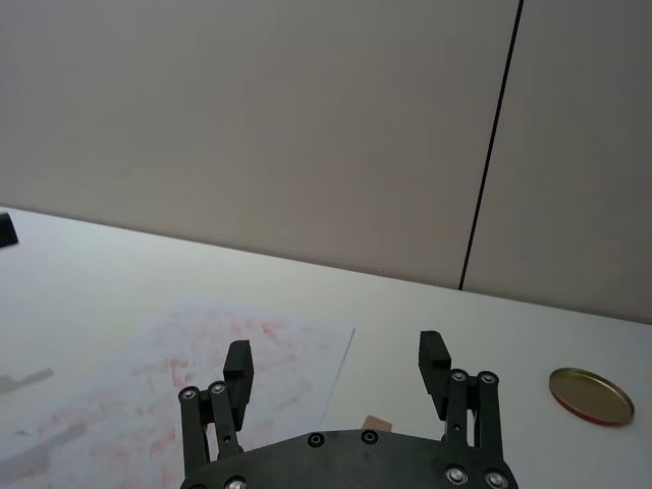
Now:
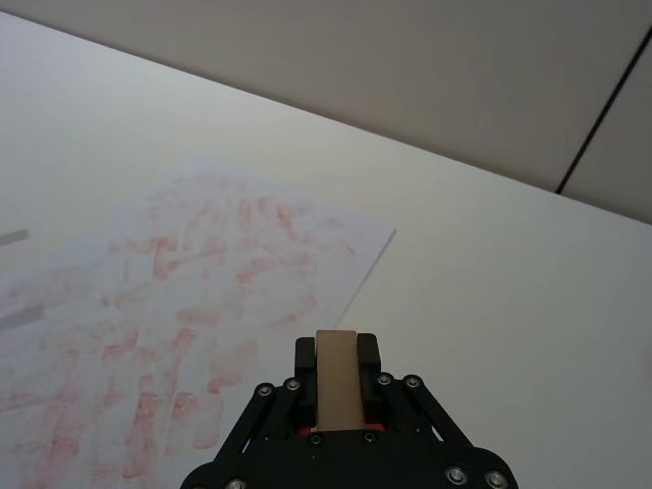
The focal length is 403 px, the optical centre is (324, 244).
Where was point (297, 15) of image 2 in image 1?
[253, 187]
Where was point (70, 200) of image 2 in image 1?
[84, 340]
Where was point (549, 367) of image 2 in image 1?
hidden
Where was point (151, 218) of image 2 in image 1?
[159, 345]
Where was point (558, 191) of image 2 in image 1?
[460, 288]
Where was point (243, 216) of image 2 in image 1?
[236, 334]
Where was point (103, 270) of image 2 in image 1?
[130, 389]
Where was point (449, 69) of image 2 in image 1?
[368, 214]
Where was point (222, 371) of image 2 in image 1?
[252, 446]
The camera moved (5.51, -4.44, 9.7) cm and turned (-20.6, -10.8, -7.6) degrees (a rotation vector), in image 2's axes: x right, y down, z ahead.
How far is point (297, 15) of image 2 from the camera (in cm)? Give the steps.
Match in image 1: (253, 187)
Lens distortion: small
Without the rotation = (253, 187) rotated by (20.6, 10.8, 7.6) degrees = (346, 21)
Shift in x = 346 - 297 = 49 px
Pixels from centre = 346 - 324 = 22 px
Depth = (focal length * move right - pixels from centre * move ahead) / shift = (403 * 5.51 - 22 * 9.7) / 49 = (2220.53 - 213.4) / 49 = 2007.13 / 49 = 41.0 cm
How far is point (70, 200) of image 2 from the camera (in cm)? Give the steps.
Match in image 1: (84, 340)
Lens distortion: small
Without the rotation = (84, 340) rotated by (20.6, 10.8, 7.6) degrees = (179, 166)
Shift in x = 179 - 70 = 109 px
Pixels from centre = 179 - 324 = -145 px
Depth = (focal length * move right - pixels from centre * move ahead) / shift = (403 * 5.51 - (-145) * 9.7) / 109 = (2220.53 - (-1406.5)) / 109 = 3627.03 / 109 = 33.3 cm
